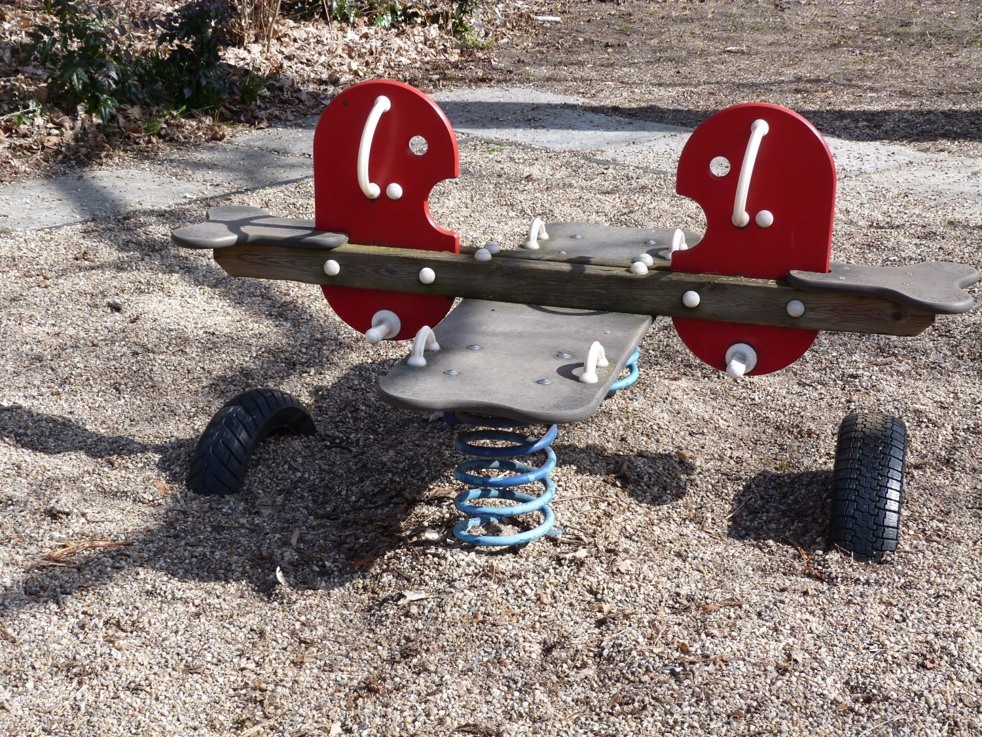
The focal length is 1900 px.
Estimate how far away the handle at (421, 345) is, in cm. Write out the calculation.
Edges: (429, 326), (416, 366)
Real span ≈ 8.4 cm
Span in the image = √((429 − 416)² + (366 − 326)²) = 42 px
Distance from the camera = focal length × real span / span in the image = 1900 × 8.4 / 42 = 380.0 cm
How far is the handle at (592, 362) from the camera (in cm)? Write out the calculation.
Edges: (599, 342), (584, 383)
Real span ≈ 8.6 cm
Span in the image = √((599 − 584)² + (383 − 342)²) = 44 px
Distance from the camera = focal length × real span / span in the image = 1900 × 8.6 / 44 = 371.4 cm
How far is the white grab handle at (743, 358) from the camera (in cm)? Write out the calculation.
Edges: (739, 343), (739, 377)
Real span ≈ 7.4 cm
Span in the image = 377 − 343 = 34 px
Distance from the camera = focal length × real span / span in the image = 1900 × 7.4 / 34 = 413.5 cm
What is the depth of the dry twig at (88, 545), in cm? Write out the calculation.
Edges: (45, 559), (130, 541)
Real span ≈ 17.4 cm
Span in the image = √((130 − 45)² + (559 − 541)²) = 87 px
Distance from the camera = focal length × real span / span in the image = 1900 × 17.4 / 87 = 380.0 cm
